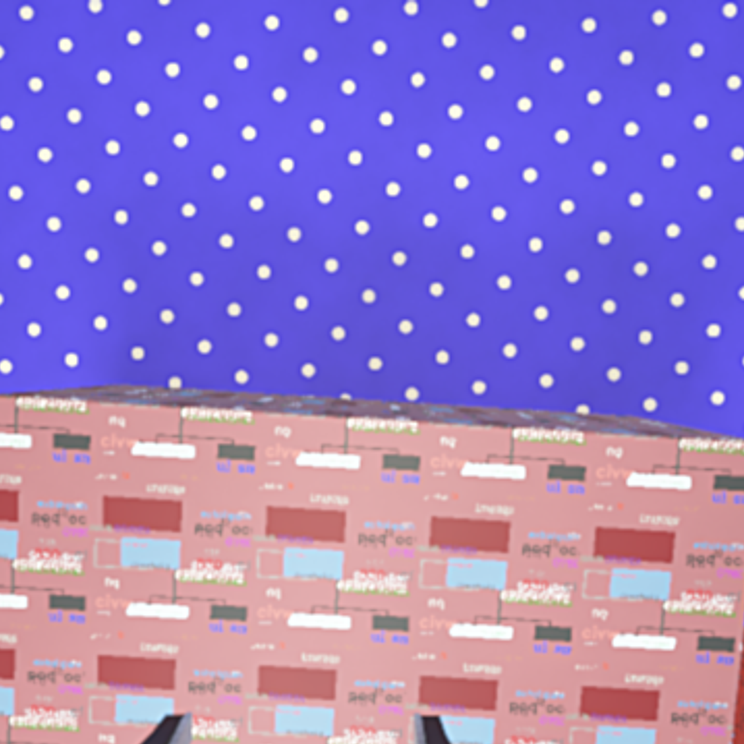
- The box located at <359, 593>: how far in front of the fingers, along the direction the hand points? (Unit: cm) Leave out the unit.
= 8.0
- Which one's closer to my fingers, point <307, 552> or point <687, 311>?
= point <307, 552>
